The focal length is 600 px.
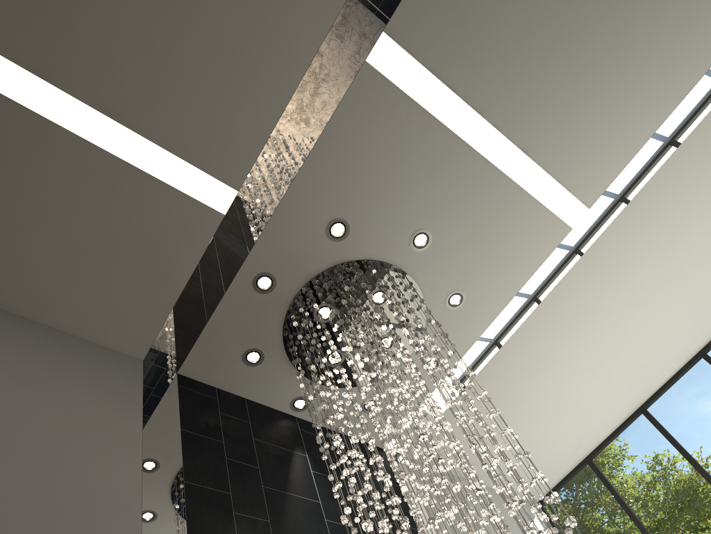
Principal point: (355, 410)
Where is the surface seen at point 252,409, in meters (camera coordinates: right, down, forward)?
(-0.93, -0.02, 5.40)

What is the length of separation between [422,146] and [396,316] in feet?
4.11

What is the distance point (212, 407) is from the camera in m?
5.04

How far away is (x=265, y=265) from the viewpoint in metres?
4.69

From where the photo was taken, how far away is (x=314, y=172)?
14.2ft

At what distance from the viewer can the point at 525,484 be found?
11.4 ft

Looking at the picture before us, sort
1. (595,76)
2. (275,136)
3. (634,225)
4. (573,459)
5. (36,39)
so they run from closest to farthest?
(36,39) < (275,136) < (595,76) < (634,225) < (573,459)

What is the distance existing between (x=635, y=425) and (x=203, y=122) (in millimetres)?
5675

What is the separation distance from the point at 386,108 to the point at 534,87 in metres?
1.12

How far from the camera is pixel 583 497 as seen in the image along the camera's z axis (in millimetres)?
7278

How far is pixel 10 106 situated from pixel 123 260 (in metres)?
1.13

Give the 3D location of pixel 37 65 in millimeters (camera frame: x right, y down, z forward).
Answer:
(-1868, -2028, 3522)

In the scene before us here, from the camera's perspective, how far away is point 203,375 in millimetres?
5190

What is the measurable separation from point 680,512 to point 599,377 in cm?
163

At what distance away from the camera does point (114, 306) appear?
15.0 ft

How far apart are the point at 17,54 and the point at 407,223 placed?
2.77m

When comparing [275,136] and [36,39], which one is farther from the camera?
[275,136]

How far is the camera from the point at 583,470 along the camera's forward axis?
7.40m

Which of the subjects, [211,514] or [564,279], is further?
[564,279]

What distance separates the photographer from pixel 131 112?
3796 mm

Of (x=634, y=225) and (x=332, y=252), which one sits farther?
(x=634, y=225)

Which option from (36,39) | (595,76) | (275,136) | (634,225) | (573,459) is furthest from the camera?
(573,459)

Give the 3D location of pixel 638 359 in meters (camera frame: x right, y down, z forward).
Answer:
(3.07, -0.56, 6.50)
